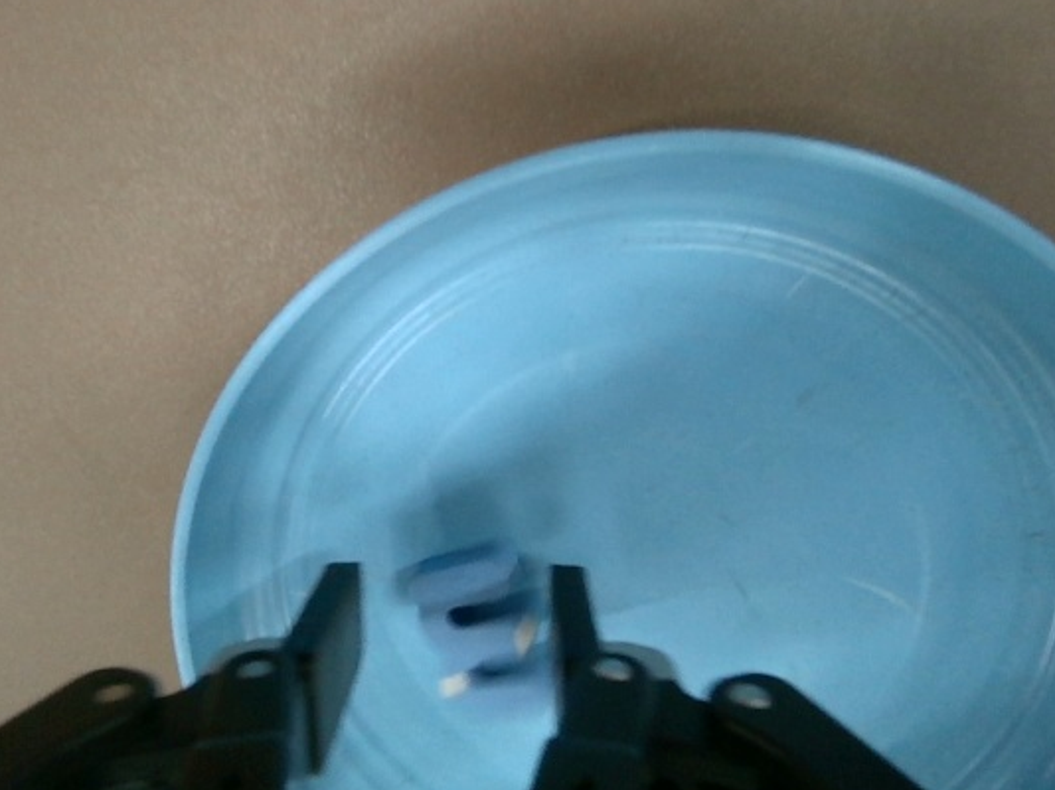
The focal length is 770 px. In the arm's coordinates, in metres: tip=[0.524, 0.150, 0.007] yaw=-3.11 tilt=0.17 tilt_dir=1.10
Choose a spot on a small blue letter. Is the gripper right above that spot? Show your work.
Small blue letter: at (471, 615)
Going straight down, the gripper lands at: (454, 627)
Offset right in the picture ≈ 0.004 m
Offset up in the picture ≈ 0.002 m
Picture right, in the arm's axes = (cos(yaw), sin(yaw)) = (cos(-3.11), sin(-3.11)) = (-1.000, -0.032)
Picture up, in the arm's axes = (-sin(yaw), cos(yaw)) = (0.032, -1.000)
Move = offset right · picture right + offset up · picture up = 0.004 · (-1.000, -0.032) + 0.002 · (0.032, -1.000) = (-0.004, -0.002) m
Target = tip + move = (0.524, 0.150) + (-0.004, -0.002) = (0.520, 0.148) m
Length of the move = √((-0.004)² + (-0.002)²) = 0.004 m
Lined up (within 0.02 m)? 0.004 < 0.02, so yes
